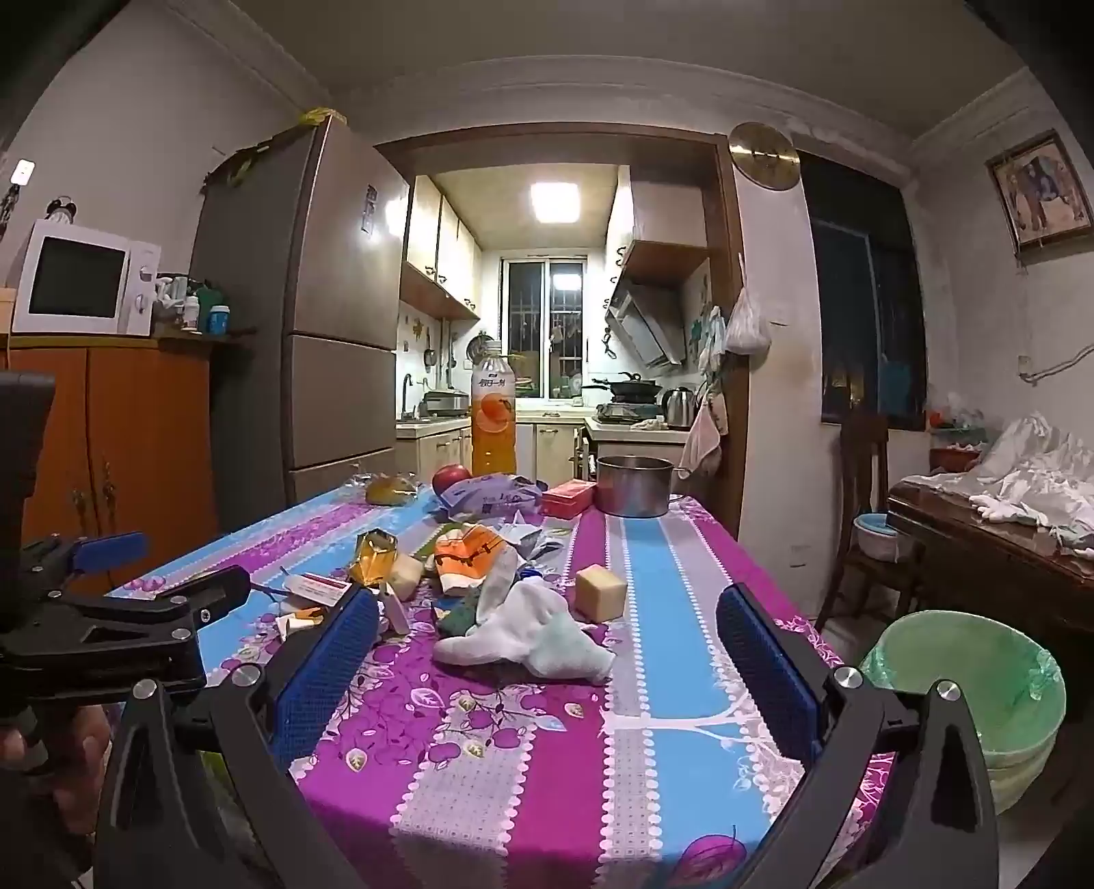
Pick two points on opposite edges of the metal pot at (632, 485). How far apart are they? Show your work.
Actual size: about 12.9 cm
Edges: (597, 483), (670, 489)
Size in the image = sqrt((670 - 597)^2 + (489 - 483)^2) = 73 px
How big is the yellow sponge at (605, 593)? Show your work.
Actual size: about 4.6 cm
Edges: (575, 592), (625, 595)
Size in the image = sqrt((625 - 575)^2 + (595 - 592)^2) = 50 px
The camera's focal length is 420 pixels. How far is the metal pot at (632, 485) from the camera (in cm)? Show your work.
Depth = focal length * actual size / size in the image = 420 * 12.9 / 73 = 74.2 cm
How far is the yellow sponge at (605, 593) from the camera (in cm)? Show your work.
Depth = focal length * actual size / size in the image = 420 * 4.6 / 50 = 38.6 cm
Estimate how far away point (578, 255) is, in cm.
353.6
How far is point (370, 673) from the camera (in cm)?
26.8
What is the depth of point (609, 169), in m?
2.05
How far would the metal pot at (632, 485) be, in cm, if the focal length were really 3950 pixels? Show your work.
Depth = focal length * actual size / size in the image = 3950 * 12.9 / 73 = 698.0 cm
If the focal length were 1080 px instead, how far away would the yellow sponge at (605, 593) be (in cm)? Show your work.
Depth = focal length * actual size / size in the image = 1080 * 4.6 / 50 = 99.4 cm
